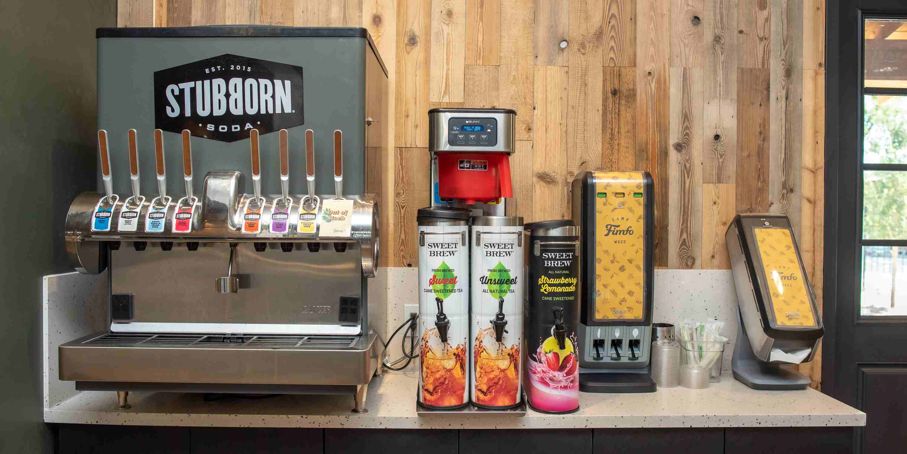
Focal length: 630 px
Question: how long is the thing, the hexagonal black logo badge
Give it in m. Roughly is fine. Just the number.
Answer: 0.4

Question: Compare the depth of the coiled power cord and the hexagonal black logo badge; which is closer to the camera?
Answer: hexagonal black logo badge

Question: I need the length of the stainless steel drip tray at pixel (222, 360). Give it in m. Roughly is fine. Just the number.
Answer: 0.7

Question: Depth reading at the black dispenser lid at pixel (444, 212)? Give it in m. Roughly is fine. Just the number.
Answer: 1.5

